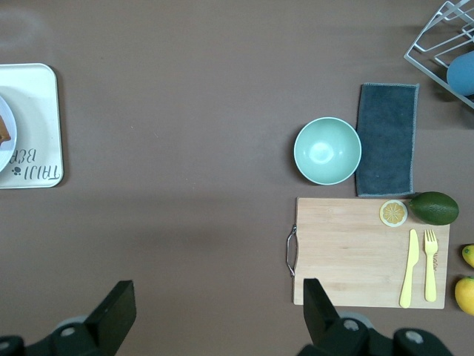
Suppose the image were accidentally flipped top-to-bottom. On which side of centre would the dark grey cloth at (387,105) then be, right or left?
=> right
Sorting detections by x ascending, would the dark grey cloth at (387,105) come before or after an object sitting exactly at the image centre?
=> after
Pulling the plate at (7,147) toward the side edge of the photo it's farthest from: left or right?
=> right
